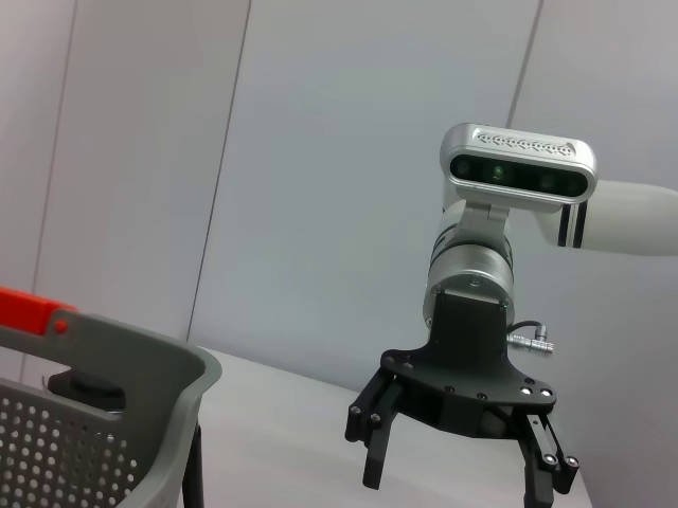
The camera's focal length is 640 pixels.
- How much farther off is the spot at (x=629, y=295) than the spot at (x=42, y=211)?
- 24.2 centimetres.
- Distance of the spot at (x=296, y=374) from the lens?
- 92.6 centimetres.
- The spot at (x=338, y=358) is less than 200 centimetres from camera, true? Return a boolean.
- True
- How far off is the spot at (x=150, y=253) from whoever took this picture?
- 80.0 centimetres.
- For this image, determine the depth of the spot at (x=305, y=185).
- 91.0 centimetres.
